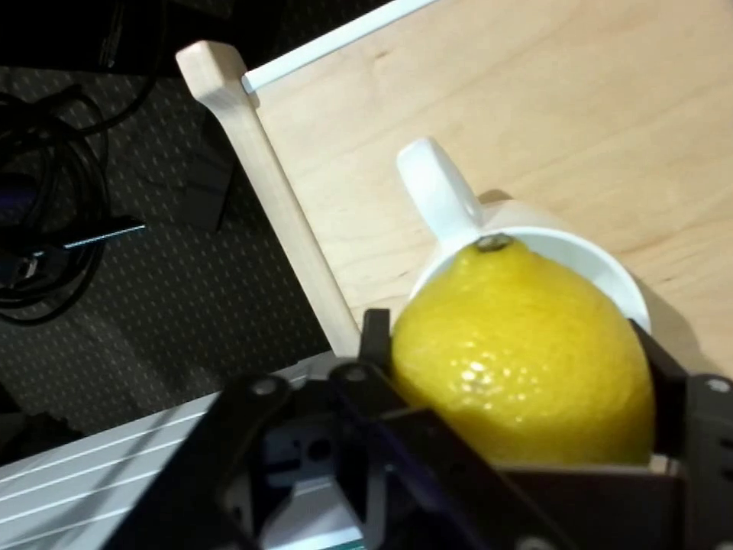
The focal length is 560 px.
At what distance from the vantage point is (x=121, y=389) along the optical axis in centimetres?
127.0

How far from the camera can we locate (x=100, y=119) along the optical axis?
3.472 feet

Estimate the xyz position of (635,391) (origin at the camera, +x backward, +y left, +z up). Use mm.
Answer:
(-122, -61, -26)

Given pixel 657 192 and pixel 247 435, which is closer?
pixel 247 435

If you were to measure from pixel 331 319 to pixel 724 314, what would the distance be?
21.6 centimetres

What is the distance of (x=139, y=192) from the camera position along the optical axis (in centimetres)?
110.1

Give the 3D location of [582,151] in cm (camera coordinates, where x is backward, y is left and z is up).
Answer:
(-28.0, -11.0, 6.3)

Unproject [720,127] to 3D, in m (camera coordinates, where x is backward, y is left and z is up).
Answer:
(-0.266, -0.175, 0.073)

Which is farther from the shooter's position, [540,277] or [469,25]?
[469,25]

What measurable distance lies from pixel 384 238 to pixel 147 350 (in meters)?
1.044

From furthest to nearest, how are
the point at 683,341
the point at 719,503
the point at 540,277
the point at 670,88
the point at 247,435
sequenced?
the point at 683,341
the point at 670,88
the point at 540,277
the point at 247,435
the point at 719,503

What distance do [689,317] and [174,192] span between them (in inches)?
38.42

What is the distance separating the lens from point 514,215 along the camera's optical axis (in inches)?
9.45

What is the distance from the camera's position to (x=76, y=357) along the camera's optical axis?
4.142 ft

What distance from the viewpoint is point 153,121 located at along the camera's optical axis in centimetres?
104.7

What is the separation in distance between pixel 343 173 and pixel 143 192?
89.9 centimetres

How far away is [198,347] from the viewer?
47.25 inches

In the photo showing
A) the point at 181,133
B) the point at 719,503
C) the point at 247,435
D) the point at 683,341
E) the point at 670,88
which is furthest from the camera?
the point at 181,133

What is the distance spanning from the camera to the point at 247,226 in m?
1.086

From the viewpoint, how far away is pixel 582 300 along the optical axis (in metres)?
0.131

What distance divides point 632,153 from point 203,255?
96.2 centimetres

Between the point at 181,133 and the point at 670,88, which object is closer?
the point at 670,88

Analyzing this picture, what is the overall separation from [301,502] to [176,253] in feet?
2.330
